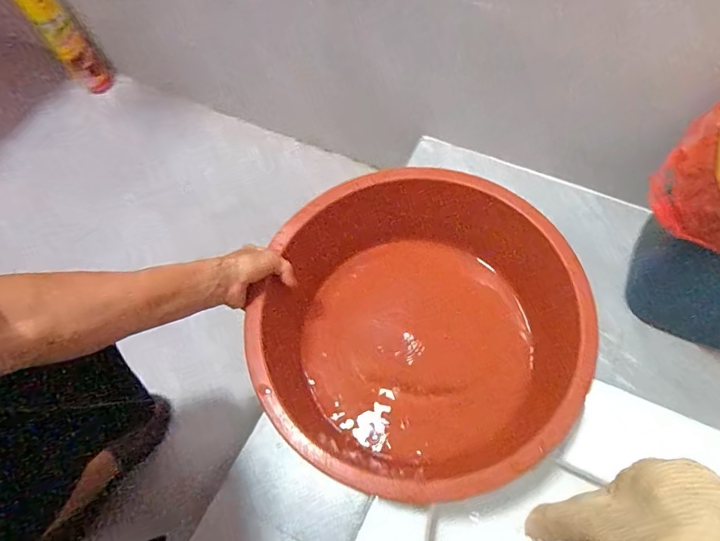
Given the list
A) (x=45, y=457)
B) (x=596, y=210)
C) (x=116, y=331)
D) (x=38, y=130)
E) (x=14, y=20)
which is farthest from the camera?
(x=38, y=130)

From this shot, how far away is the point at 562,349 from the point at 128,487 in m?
0.646

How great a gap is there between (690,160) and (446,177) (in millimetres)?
268

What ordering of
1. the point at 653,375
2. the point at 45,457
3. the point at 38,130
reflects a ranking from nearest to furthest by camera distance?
the point at 45,457 → the point at 653,375 → the point at 38,130

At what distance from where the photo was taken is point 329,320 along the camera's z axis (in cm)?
61.3

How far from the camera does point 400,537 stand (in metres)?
0.511

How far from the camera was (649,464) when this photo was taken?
26.3cm

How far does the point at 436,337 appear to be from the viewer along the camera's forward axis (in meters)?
0.598

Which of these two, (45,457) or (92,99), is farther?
(92,99)

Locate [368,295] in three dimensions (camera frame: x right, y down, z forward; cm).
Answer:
(1.4, 3.5, 62.3)

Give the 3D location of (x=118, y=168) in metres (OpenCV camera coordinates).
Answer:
(-0.527, -0.224, 1.031)

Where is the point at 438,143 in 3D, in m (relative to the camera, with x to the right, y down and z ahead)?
(0.139, -0.220, 0.764)

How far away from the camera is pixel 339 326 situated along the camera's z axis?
0.611 m

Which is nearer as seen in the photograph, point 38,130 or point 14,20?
point 14,20

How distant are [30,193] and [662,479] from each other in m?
1.262

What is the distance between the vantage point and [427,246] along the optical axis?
612 mm

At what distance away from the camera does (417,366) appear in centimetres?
58.8

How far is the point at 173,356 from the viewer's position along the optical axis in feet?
2.478

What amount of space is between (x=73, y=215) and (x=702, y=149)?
1.143 meters

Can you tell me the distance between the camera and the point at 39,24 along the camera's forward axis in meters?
0.982

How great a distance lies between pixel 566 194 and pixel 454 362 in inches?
13.05

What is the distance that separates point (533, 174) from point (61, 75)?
1071mm
